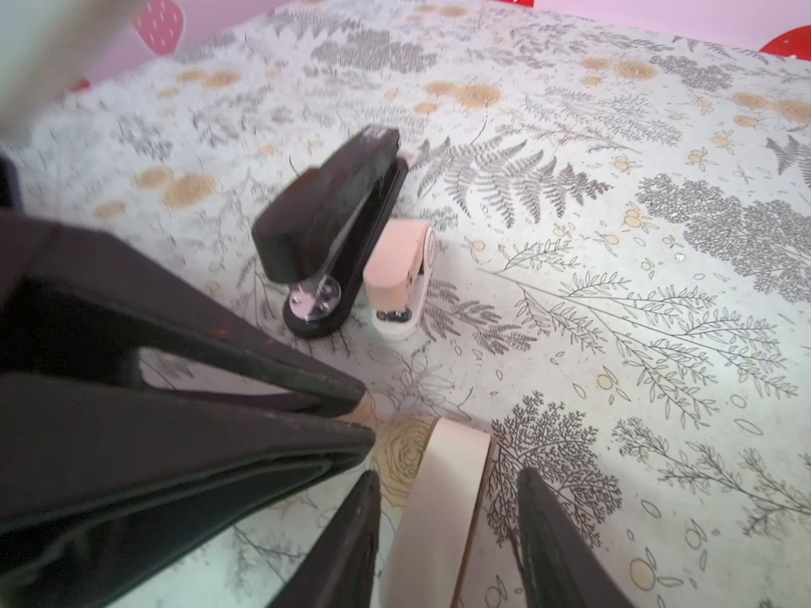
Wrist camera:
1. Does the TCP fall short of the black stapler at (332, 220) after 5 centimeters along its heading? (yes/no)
yes
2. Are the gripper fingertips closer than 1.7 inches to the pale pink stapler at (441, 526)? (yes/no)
yes
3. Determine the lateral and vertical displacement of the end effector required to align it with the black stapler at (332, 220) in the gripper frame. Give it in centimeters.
It's 5.7 centimeters to the left and 4.1 centimeters up.
